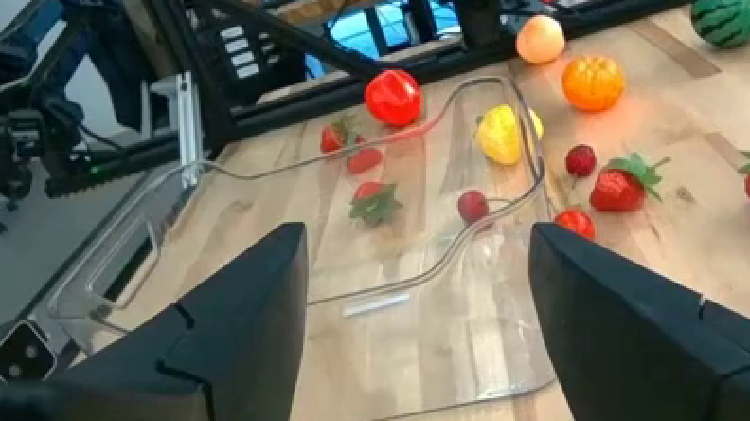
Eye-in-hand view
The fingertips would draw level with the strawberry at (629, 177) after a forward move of 0.260m.
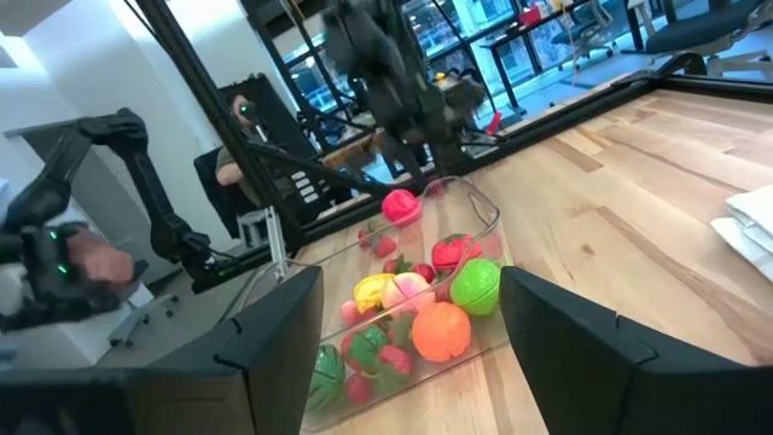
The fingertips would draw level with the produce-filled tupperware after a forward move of 0.163m.
